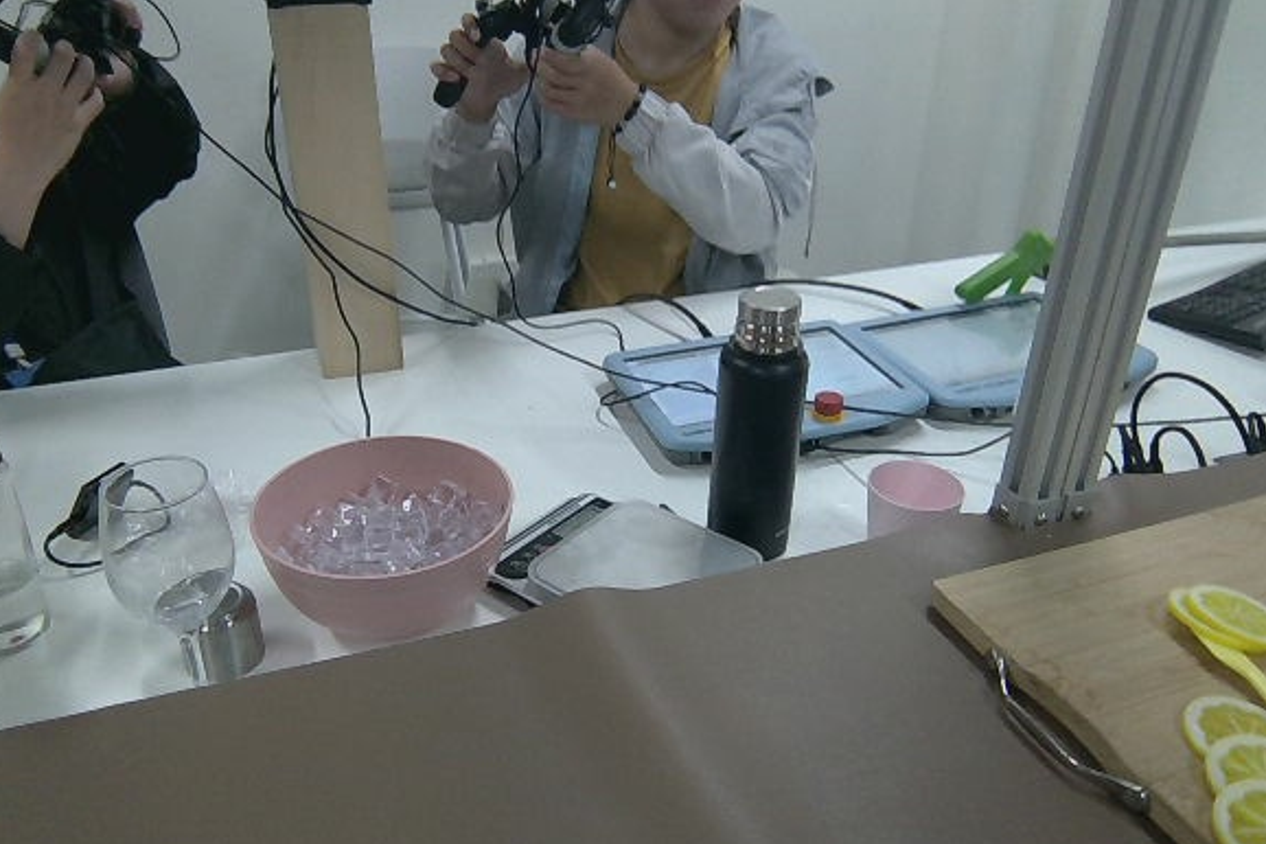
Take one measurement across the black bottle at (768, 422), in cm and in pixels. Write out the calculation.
True size ≈ 6.7 cm
Opposite edges: (714, 418), (800, 425)
Size in the image = √((800 - 714)² + (425 - 418)²) = 86 px
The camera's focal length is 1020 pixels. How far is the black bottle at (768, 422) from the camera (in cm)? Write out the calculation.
Depth = focal length × true size / size in the image = 1020 × 6.7 / 86 = 79.5 cm
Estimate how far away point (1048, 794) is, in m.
0.519
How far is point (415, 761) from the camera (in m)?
0.539
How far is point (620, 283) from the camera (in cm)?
155.1
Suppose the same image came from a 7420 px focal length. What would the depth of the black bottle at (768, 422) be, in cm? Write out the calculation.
Depth = focal length × true size / size in the image = 7420 × 6.7 / 86 = 578.1 cm
